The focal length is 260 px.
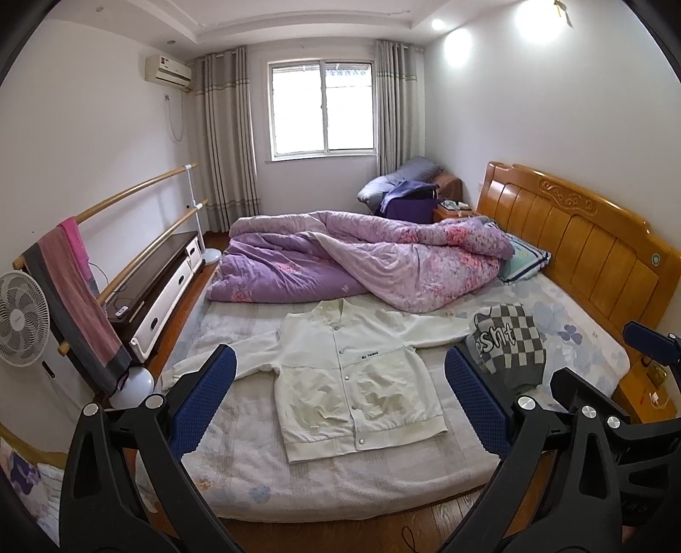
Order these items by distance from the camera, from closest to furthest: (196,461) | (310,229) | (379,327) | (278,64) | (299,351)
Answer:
(196,461), (299,351), (379,327), (310,229), (278,64)

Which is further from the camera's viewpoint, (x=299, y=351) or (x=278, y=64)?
(x=278, y=64)

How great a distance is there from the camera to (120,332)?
1.159 m

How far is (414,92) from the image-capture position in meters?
2.798

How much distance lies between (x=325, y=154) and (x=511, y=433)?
141.13 inches

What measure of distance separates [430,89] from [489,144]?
150.4 cm

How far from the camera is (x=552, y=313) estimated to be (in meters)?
0.991

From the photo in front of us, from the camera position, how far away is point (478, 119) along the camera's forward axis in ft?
6.282

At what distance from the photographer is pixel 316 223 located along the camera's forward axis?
5.638 ft

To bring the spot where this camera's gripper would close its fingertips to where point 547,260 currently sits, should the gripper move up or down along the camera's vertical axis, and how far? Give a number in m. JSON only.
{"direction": "up", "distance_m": 0.112}

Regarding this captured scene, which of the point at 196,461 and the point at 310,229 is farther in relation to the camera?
the point at 310,229

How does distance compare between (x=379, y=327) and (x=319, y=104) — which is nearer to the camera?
(x=379, y=327)

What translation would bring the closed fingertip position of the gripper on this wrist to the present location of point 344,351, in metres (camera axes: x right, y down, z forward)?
(0.017, 0.256, 0.808)

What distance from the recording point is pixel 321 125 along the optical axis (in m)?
3.110

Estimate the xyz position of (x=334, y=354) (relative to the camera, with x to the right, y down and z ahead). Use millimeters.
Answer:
(-20, 299, 927)

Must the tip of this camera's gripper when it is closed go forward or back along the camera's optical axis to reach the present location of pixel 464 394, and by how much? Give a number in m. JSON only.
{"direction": "back", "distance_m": 0.036}

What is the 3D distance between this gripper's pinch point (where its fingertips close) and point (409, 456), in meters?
0.667

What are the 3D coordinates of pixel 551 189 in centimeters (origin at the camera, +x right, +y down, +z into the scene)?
(135.0, -53.7, 119.4)

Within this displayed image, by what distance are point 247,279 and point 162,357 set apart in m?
1.018

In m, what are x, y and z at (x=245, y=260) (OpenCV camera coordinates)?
(-0.508, -0.067, 1.337)

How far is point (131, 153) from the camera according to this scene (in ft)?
5.184

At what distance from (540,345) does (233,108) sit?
367.2cm

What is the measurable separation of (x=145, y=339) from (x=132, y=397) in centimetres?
42.3

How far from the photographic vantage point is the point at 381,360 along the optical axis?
891mm

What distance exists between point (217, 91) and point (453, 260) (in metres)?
3.342

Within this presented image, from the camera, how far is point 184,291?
2056 mm

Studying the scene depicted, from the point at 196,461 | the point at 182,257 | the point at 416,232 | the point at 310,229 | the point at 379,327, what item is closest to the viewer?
the point at 196,461
